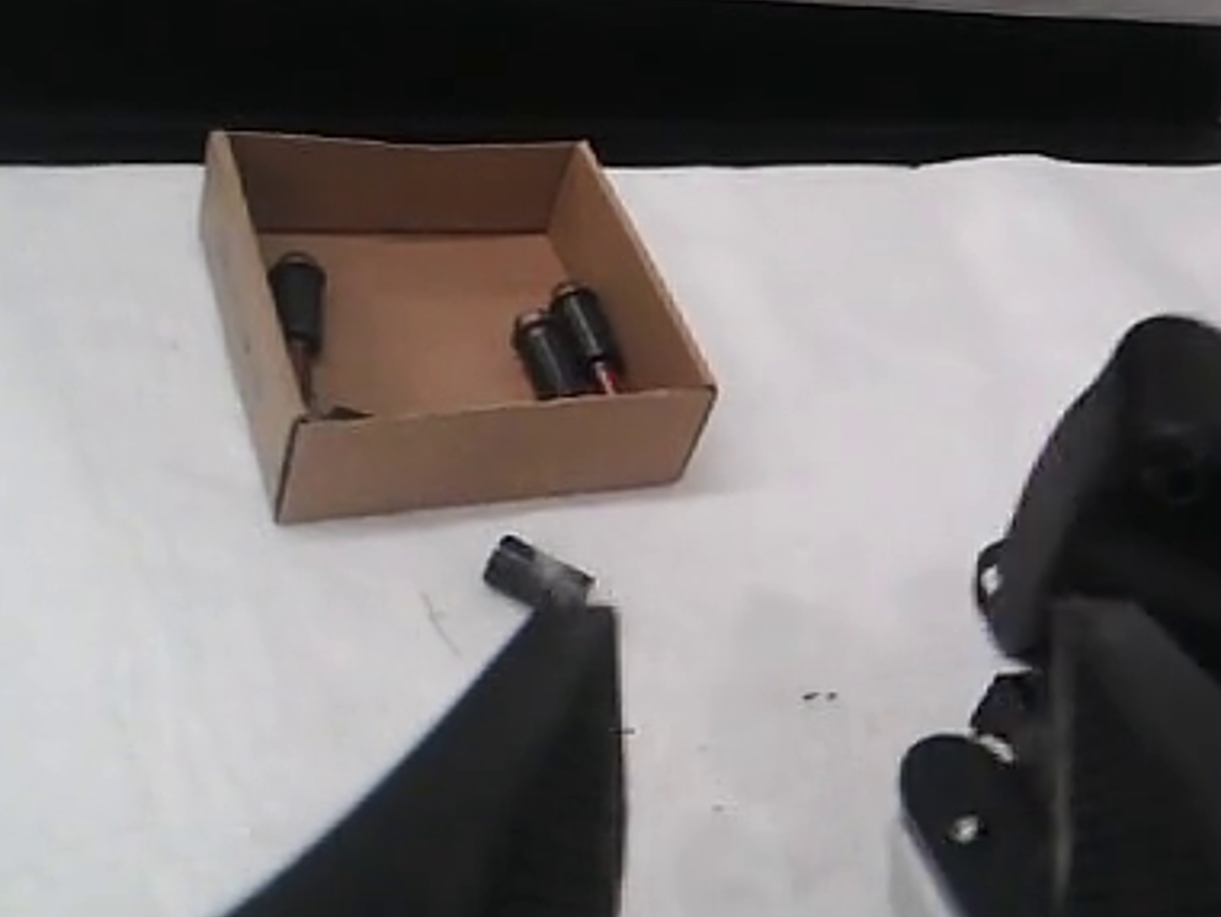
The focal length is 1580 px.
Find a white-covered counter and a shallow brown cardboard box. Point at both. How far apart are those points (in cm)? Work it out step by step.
White-covered counter: pixel (49, 652), depth ≈ 46.1 cm
Shallow brown cardboard box: pixel (479, 450), depth ≈ 53.1 cm
Gap in the image plane ≈ 12.0 cm
Depth gap = 53.1 − 46.1 = 7.0 cm
Straight-line distance = √(gap in the image plane² + depth gap²) = √(12.0² + 7.0²) = 13.9 cm
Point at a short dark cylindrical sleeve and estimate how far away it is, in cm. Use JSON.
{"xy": [533, 575], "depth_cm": 52.6}
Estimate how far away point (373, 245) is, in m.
0.639
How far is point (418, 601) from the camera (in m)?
0.516
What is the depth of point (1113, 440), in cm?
25.6
